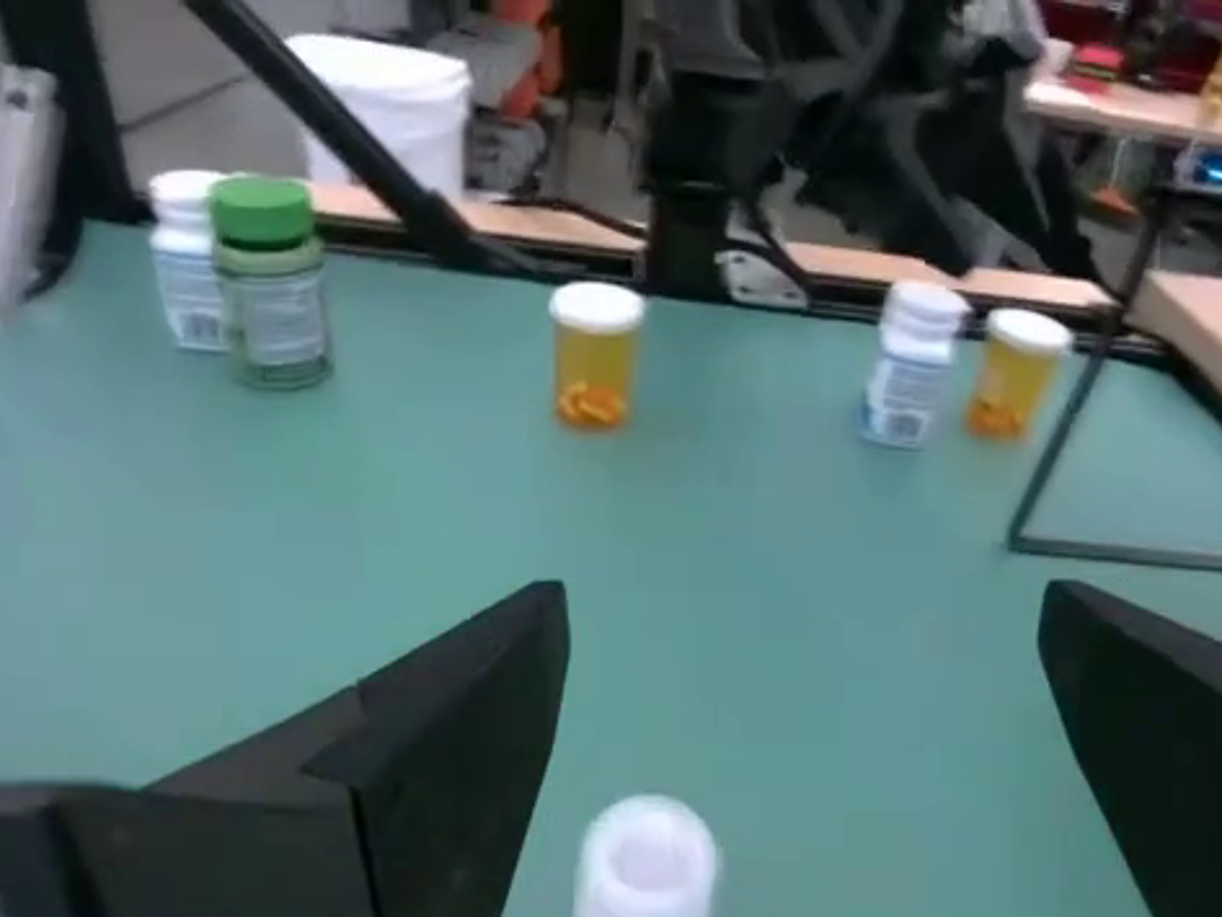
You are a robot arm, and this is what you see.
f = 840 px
<question>Packing a shelf left to right in the order shown in the photo, does the green cap at (x=262, y=205) go in after or before the small white-labelled bottle at (x=928, y=311)?</question>
<answer>before</answer>
<question>Of the two ends of the x-interval covering the small white-labelled bottle at (x=928, y=311) and the green cap at (x=262, y=205), which, left or right, is set by the green cap at (x=262, y=205)?</question>
<answer>left</answer>
